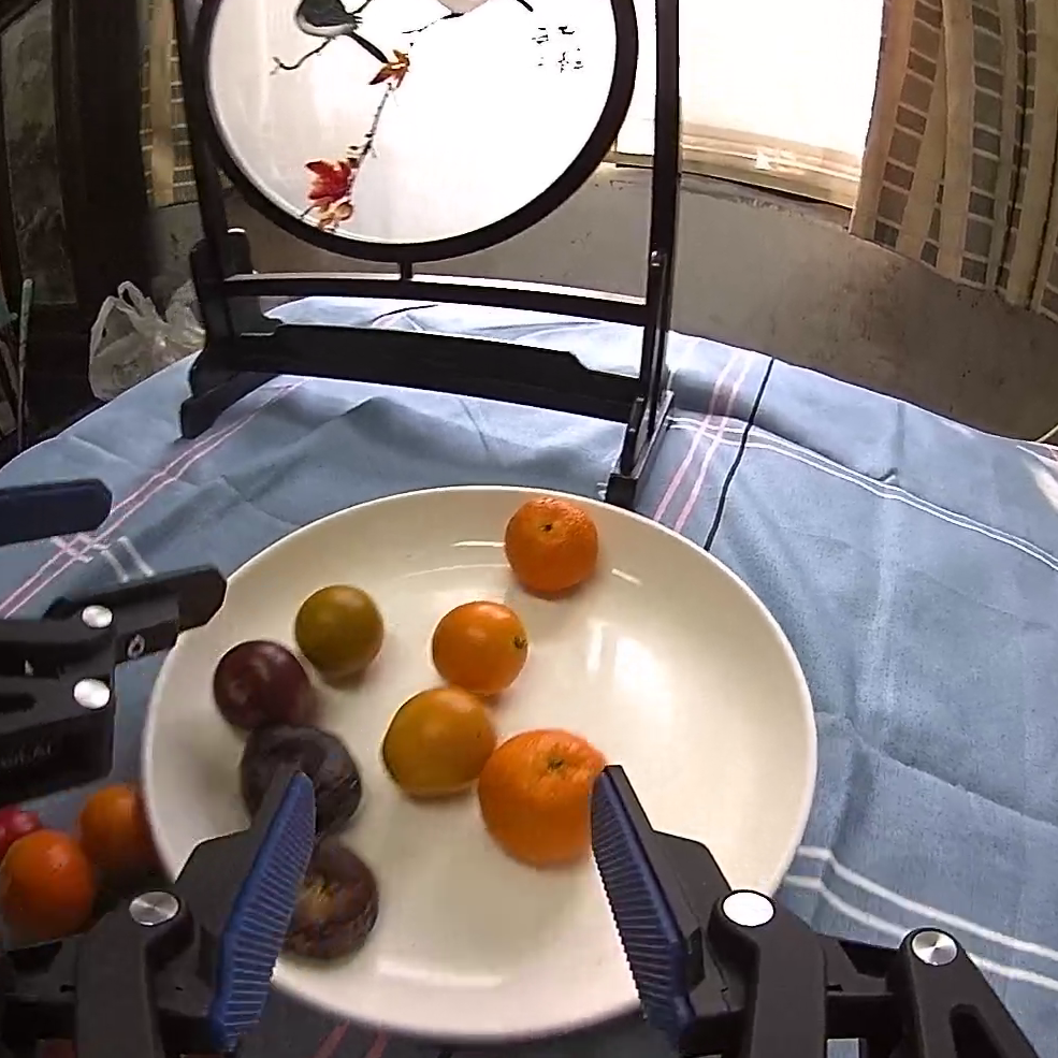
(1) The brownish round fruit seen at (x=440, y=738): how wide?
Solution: Around 1.6 inches, I'd say.
